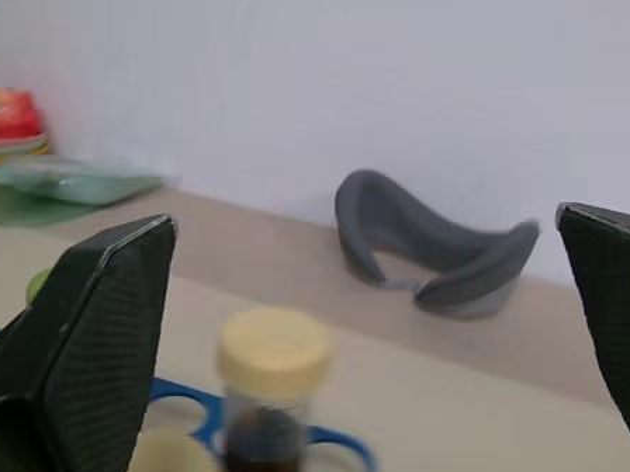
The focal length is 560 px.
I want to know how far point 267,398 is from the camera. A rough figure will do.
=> ~0.17 m.
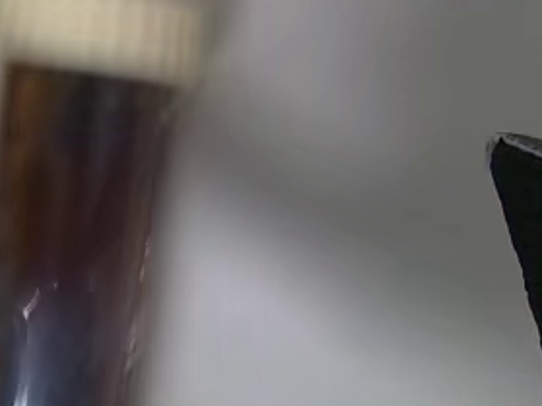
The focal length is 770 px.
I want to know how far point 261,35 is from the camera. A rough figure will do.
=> ~0.13 m.
